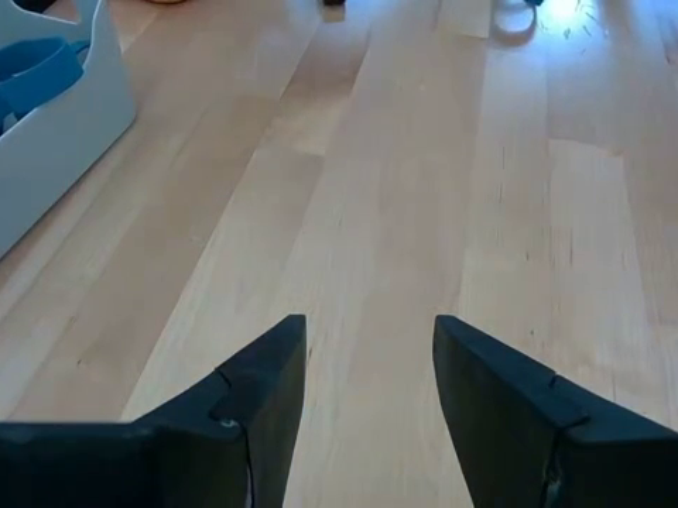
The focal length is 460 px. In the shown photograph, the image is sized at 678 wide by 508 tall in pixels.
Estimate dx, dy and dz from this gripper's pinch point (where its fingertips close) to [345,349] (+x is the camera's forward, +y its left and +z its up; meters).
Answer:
(0.106, 0.005, -0.025)

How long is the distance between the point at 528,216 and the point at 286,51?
0.224m

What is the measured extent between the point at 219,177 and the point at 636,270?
0.240 meters

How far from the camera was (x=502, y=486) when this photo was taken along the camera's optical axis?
0.072 meters

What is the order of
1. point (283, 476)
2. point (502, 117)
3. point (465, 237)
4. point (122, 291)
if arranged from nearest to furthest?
point (283, 476)
point (122, 291)
point (465, 237)
point (502, 117)

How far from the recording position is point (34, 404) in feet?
0.648

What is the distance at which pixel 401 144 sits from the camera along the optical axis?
29.8cm

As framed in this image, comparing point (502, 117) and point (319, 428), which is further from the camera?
point (502, 117)

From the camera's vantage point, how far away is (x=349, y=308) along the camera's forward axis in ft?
0.750

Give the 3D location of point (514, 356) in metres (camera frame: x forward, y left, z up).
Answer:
(0.086, -0.033, -0.019)

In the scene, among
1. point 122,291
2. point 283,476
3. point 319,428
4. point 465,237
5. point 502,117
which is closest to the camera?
point 283,476

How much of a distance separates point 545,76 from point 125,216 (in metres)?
0.310

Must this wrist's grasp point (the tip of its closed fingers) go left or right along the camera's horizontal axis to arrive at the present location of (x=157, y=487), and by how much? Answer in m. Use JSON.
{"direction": "left", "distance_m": 0.022}

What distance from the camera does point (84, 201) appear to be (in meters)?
0.266

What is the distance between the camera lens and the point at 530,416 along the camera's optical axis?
0.065 metres

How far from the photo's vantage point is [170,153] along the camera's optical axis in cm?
29.0

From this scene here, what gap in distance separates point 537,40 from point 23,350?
412 millimetres

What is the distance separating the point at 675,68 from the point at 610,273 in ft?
0.716

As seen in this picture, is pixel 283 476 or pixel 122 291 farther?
pixel 122 291

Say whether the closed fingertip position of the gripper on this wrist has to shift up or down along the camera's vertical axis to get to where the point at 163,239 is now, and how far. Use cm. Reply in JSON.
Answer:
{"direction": "up", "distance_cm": 2.8}

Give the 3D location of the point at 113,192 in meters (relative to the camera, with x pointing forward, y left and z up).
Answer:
(0.270, 0.135, 0.037)

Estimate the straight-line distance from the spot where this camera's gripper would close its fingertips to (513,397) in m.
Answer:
0.044

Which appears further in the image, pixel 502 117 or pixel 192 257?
pixel 502 117

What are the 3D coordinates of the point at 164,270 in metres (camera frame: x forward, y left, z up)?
(0.239, 0.092, -0.009)

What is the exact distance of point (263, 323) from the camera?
0.223 metres

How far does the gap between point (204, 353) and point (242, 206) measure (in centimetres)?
9.1

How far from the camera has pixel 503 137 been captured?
0.304m
